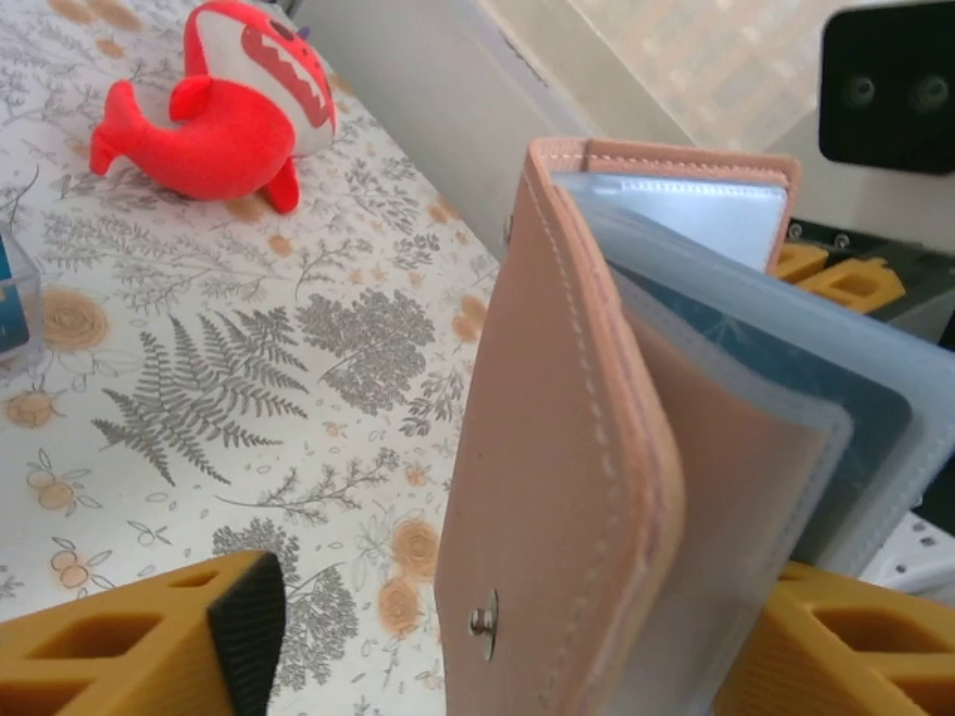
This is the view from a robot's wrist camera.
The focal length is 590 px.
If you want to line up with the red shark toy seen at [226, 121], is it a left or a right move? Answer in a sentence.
To line up with the red shark toy seen at [226, 121], the gripper must shift left.
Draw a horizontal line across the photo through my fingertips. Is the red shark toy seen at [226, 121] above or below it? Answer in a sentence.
The red shark toy seen at [226, 121] appears above the fingertips in the photo.
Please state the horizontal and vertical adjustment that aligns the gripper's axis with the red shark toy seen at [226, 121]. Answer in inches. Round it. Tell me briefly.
Shift 7 inches to the left and 2 inches up.
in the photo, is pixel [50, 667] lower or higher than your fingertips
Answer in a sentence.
In the photo, pixel [50, 667] appears lower than the fingertips.
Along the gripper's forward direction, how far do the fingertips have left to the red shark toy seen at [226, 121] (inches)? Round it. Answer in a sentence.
Counting only the direction the gripper points, the red shark toy seen at [226, 121] is ahead of the jaw tips by 14 inches.
